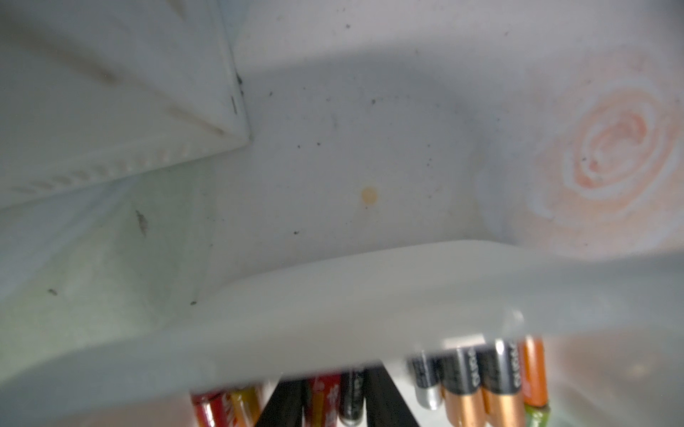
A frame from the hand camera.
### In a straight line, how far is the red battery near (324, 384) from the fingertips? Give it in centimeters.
Looks like 1.5 centimeters.

